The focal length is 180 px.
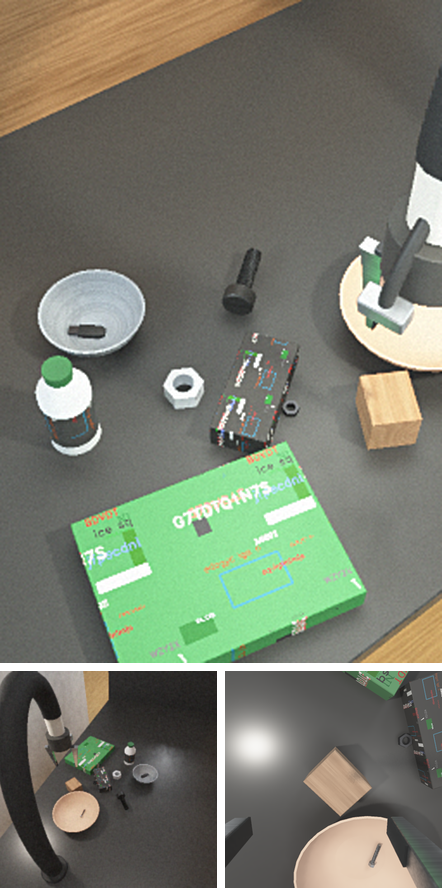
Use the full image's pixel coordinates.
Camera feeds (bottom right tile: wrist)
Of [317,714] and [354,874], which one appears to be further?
[354,874]

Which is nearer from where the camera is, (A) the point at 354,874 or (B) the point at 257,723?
(B) the point at 257,723

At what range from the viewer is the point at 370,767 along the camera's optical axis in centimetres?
25.5

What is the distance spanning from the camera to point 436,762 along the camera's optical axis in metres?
0.216

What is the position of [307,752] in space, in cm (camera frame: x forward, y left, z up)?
(25.1, 3.6, 3.8)

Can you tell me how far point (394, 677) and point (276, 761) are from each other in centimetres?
18.0

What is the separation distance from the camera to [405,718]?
0.237 m

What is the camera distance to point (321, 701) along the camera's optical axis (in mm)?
234

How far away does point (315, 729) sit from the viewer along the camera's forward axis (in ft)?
0.797

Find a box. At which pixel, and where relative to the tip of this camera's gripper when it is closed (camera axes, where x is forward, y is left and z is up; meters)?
(441,727), offset (0.105, -0.134, 0.086)

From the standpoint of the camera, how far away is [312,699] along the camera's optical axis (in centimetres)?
23.4

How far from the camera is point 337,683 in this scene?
0.228m

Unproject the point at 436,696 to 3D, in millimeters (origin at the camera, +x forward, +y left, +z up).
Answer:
(198, -115, 93)

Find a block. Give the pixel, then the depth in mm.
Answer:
(337, 782), 207 mm

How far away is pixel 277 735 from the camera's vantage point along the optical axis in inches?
9.68

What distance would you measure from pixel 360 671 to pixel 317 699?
6.5 cm

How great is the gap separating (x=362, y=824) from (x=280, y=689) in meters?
0.211

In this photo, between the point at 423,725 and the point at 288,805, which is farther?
the point at 288,805

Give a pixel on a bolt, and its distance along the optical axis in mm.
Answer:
(375,856), 278 mm

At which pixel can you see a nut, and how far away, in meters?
(408, 742), 0.240 meters

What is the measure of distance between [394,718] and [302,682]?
0.127 metres

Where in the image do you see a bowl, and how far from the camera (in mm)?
[351, 857], 288 mm
